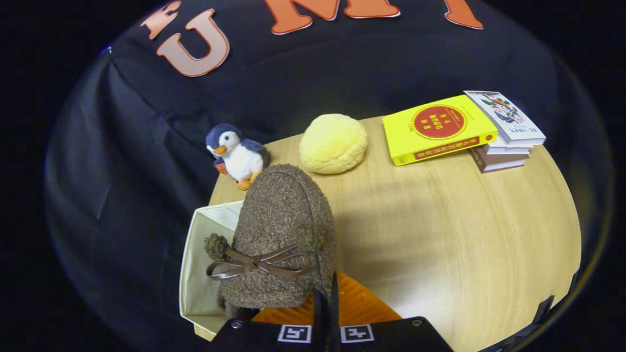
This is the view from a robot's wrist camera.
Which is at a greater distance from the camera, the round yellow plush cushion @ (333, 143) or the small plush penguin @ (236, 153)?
small plush penguin
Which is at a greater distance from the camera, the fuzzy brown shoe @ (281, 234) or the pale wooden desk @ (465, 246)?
pale wooden desk
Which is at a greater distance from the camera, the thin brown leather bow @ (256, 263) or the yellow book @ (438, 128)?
yellow book
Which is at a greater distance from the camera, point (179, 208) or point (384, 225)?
point (179, 208)
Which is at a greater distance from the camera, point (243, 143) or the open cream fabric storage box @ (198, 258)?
point (243, 143)
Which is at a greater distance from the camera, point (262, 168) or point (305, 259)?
point (262, 168)
